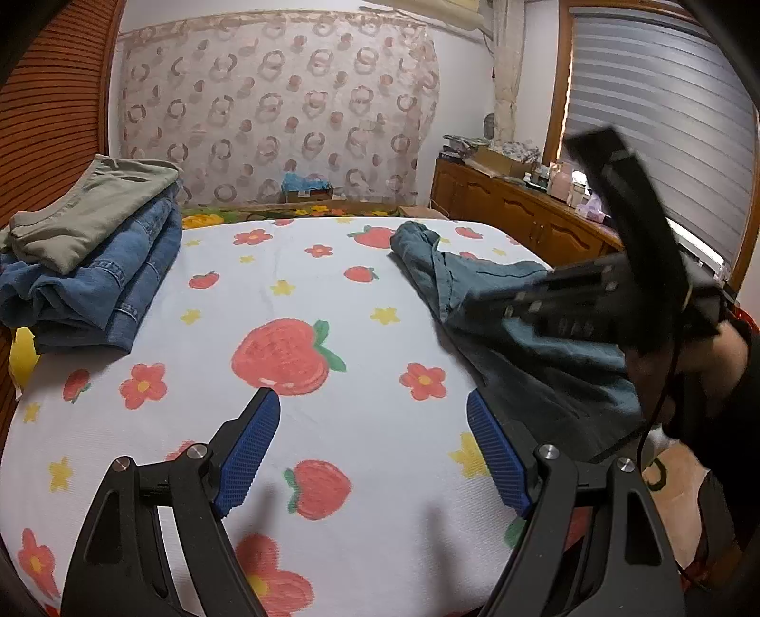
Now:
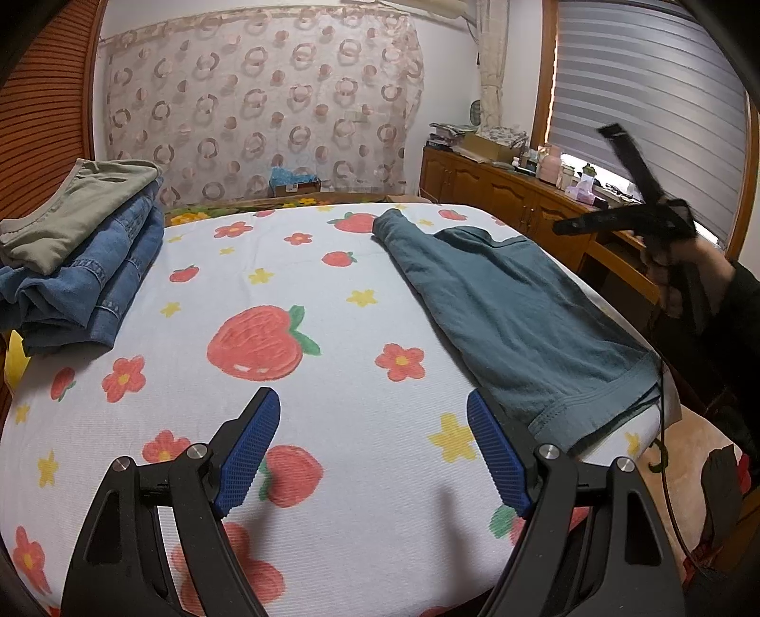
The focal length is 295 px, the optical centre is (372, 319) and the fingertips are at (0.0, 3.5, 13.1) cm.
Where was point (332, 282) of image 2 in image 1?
[354, 298]
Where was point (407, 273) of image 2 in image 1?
[426, 292]
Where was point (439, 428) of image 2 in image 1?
[459, 446]
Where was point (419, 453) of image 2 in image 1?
[439, 469]
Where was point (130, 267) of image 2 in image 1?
[149, 270]
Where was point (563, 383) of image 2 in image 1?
[574, 407]
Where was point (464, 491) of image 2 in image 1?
[480, 506]
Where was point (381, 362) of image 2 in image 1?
[405, 381]
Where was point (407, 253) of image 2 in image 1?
[425, 271]
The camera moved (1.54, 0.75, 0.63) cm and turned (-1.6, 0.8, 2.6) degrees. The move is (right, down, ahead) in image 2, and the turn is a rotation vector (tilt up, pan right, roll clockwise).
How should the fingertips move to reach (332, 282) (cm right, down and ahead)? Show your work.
In image 1: (354, 298)
Lens distortion: small
With the camera's turn undone = (354, 298) rotated by (1.6, -0.8, -2.6) degrees = (349, 291)
Parallax in x = 349 − 332 = 17 px
Pixels from centre = 349 − 372 = -23 px
Depth = (focal length × move right − pixels from centre × move ahead) / parallax = (295 × 1.54 − (-23) × 0.63) / 17 = (454.3 − (-14.49)) / 17 = 468.79 / 17 = 27.6 cm
Right of the camera = (x − centre x) × depth / focal length = (332 − 372) × 27.6 / 295 = -3.7 cm
Down from the camera = (y − centre y) × depth / focal length = (282 − 319) × 27.6 / 295 = -3.5 cm
Offset = (right, down, depth) − fingertips = (-3.7, -3.5, 27.6) − (0.0, 3.5, 13.1) = (-3.7, -7.0, 14.5) cm
Would closing now pinch that exact spot? no
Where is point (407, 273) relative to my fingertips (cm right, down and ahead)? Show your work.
In image 1: (426, 292)
Lens distortion: too large to triangulate
Depth by eye ≈ 27.8 cm
Right of the camera ≈ 3.4 cm
Down from the camera ≈ -4.5 cm
Offset = (right, down, depth) − fingertips = (3.4, -4.5, 27.8) − (0.0, 3.5, 13.1) = (3.4, -8.0, 14.7) cm
Would closing now pinch that exact spot? no
